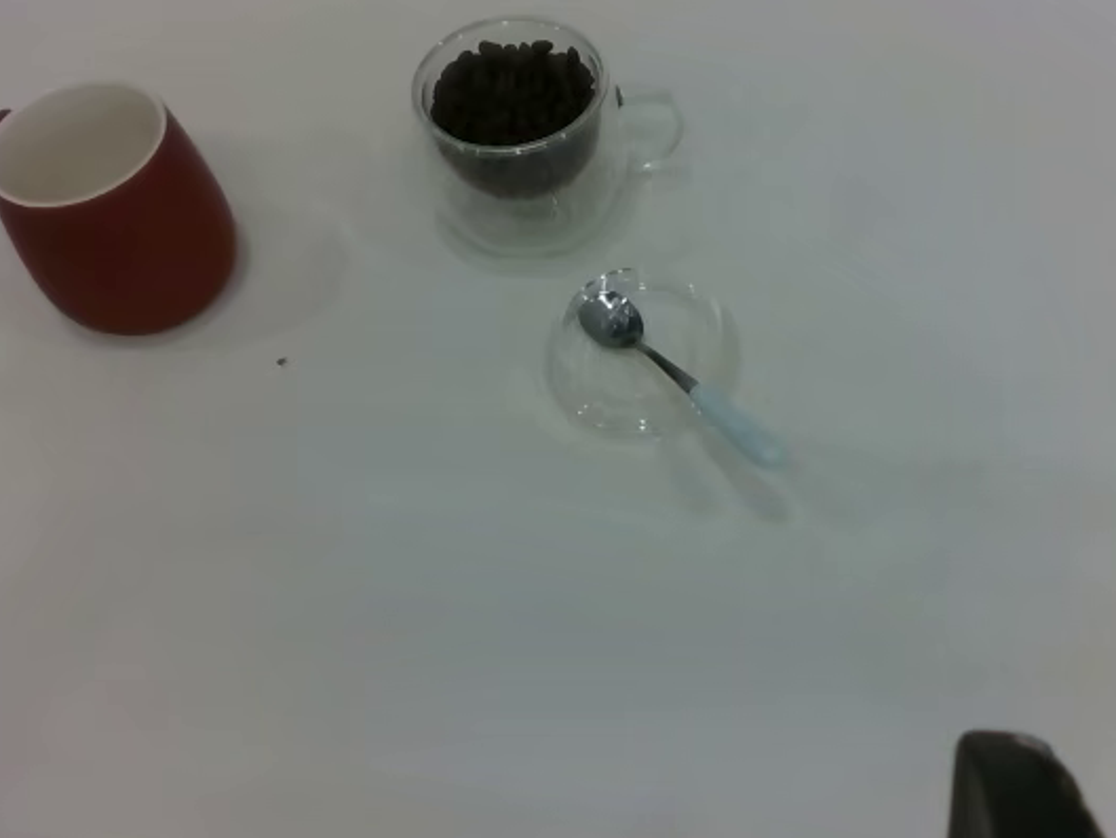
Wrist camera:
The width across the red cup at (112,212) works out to 9.0cm.
